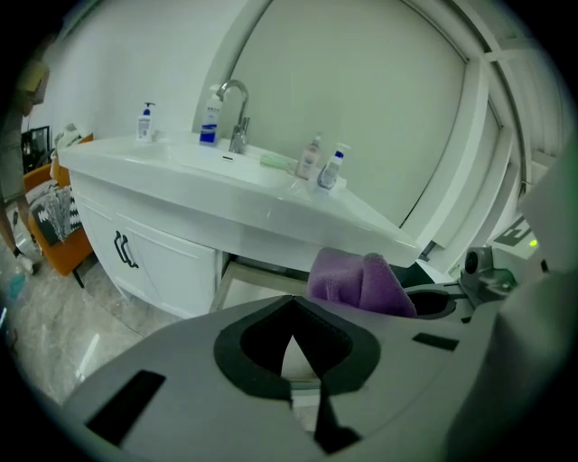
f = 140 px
[request] Need the farther of point column 284, row 224 and the drawer at column 251, row 278 from the camera.
[reply] the drawer at column 251, row 278
[request] Need the camera-distance difference: point column 275, row 241 minus point column 386, row 295. (Unit: inches)
[reply] 5.3 inches
[request] Tell me the distance from the viewpoint to point column 375, row 255. (Unit: inches)
[reply] 3.7 inches
[request] What distance separates point column 361, row 120 from the camera (inches)?
[reply] 23.7 inches
[request] Estimate how far from the lens point column 368, row 180 is. (Unit: inches)
[reply] 31.4 inches
[request] Camera-to-point column 192, row 285 range (inches)?
[reply] 11.6 inches
